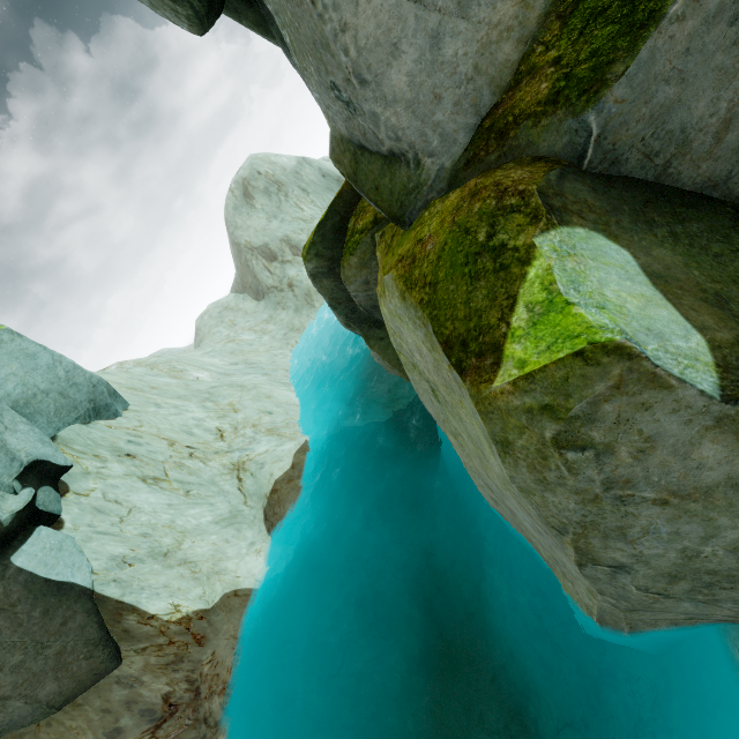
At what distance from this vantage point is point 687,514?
3.34 m

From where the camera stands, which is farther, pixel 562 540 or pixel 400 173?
pixel 400 173

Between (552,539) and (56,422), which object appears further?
(56,422)

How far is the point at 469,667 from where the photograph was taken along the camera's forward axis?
37.2 ft

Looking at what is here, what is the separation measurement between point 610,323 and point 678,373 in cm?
61

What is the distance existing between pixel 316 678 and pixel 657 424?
44.1ft

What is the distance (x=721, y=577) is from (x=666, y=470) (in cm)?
179

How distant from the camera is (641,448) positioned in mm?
3070

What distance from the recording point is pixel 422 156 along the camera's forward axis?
15.2ft

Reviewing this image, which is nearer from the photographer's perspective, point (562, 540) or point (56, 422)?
point (562, 540)

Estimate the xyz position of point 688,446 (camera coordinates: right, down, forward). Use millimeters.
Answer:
(2585, 622, 2992)

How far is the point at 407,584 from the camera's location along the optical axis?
43.0ft

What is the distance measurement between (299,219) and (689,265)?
126 ft

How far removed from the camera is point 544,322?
312 centimetres

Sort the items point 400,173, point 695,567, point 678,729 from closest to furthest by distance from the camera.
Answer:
point 695,567 → point 400,173 → point 678,729

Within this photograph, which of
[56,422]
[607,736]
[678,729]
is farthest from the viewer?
[56,422]

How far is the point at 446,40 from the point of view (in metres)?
3.96

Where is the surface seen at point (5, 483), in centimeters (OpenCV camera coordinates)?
(-1225, 383, 1243)

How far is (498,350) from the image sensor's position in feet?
11.2

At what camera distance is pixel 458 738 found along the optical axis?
422 inches

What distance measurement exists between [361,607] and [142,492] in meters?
10.2

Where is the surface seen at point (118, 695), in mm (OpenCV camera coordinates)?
(-7652, 9939, 11258)

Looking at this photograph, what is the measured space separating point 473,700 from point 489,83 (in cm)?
1475
